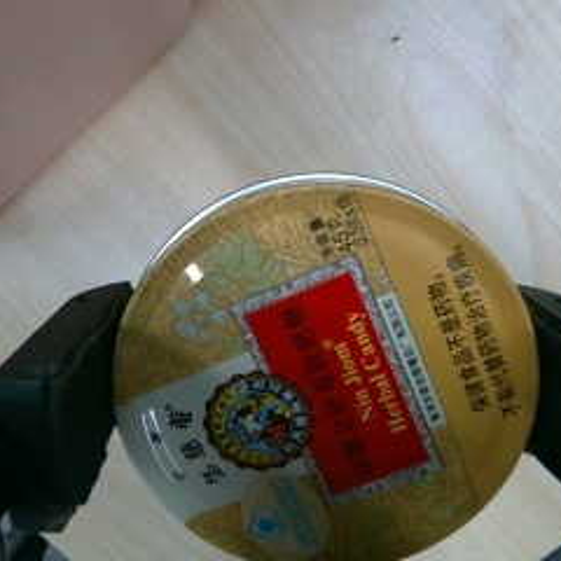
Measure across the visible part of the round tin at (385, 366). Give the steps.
True size ≈ 6.0 cm
Edge pixels: (115, 366), (536, 366)
Apparent size = 536 - 115 = 421 px
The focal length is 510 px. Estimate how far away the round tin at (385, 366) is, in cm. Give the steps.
Depth = focal length * true size / apparent size = 510 * 6.0 / 421 = 7.3 cm
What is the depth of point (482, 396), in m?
0.072
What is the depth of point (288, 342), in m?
0.070
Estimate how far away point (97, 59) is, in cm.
14.7
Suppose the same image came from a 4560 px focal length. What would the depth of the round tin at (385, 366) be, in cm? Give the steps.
Depth = focal length * true size / apparent size = 4560 * 6.0 / 421 = 65.0 cm
